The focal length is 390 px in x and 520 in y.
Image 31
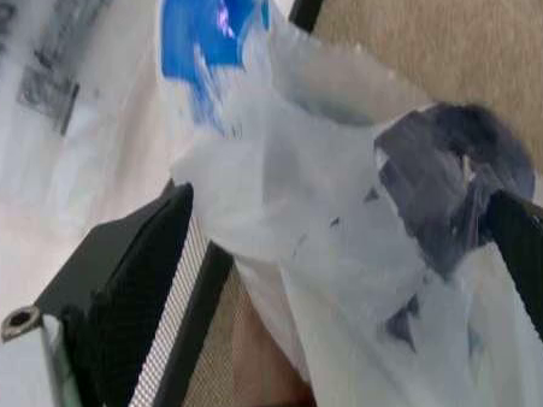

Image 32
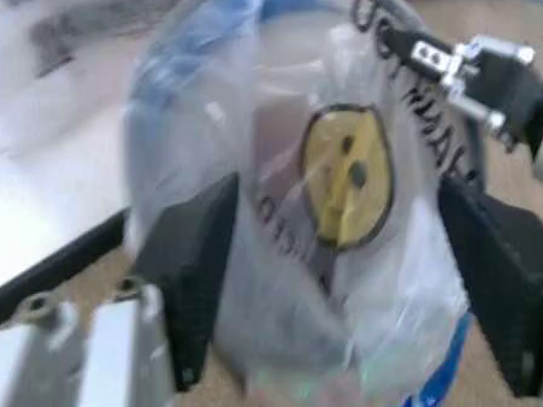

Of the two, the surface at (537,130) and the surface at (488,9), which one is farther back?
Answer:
the surface at (488,9)
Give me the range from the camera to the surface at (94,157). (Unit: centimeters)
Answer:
53.8 centimetres
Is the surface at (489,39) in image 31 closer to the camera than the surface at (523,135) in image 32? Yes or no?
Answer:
no
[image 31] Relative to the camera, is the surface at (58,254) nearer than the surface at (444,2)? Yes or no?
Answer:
yes
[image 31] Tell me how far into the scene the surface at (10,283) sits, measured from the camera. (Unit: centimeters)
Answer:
38.0 centimetres
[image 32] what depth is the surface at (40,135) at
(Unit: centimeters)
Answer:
45.9 centimetres
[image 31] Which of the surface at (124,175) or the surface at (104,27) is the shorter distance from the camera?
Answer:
the surface at (104,27)
